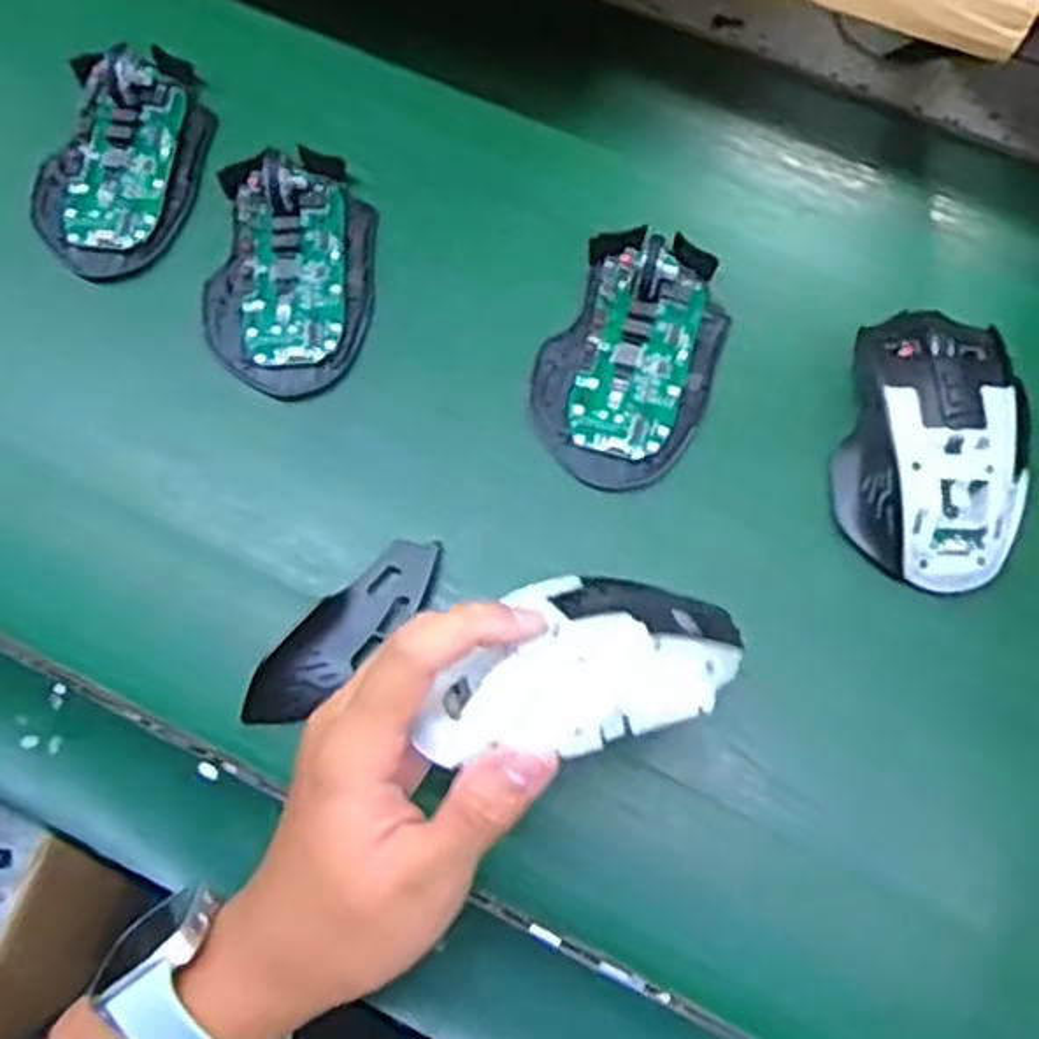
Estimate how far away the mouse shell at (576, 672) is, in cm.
35.2
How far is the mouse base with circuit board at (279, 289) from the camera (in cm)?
47.2
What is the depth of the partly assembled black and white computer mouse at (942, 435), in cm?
43.3
